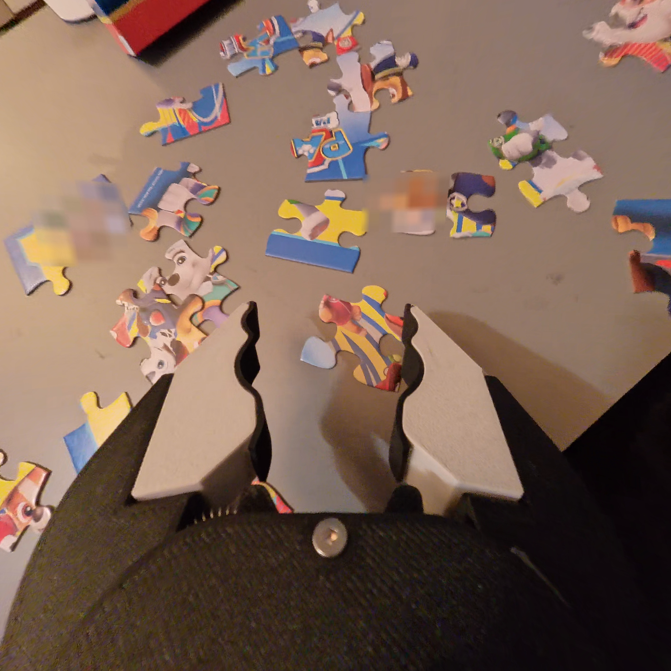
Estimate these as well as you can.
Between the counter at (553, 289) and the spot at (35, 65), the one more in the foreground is the counter at (553, 289).
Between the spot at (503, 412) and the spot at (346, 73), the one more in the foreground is the spot at (503, 412).
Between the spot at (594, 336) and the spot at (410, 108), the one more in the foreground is the spot at (594, 336).
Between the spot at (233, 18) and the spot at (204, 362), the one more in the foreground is the spot at (204, 362).
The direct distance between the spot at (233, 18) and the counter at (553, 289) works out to 341 mm.
